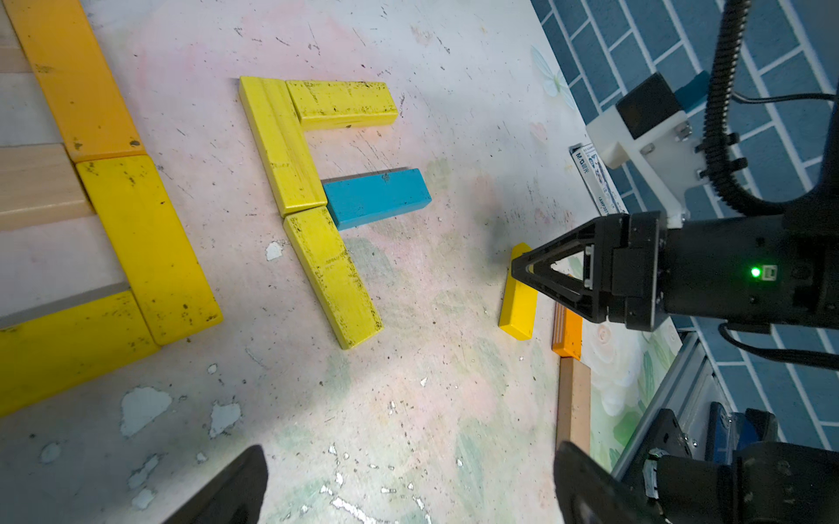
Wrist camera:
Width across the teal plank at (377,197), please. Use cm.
3.5
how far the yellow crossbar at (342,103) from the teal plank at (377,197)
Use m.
0.075
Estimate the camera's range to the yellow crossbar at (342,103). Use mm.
227
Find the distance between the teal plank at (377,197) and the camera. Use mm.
223
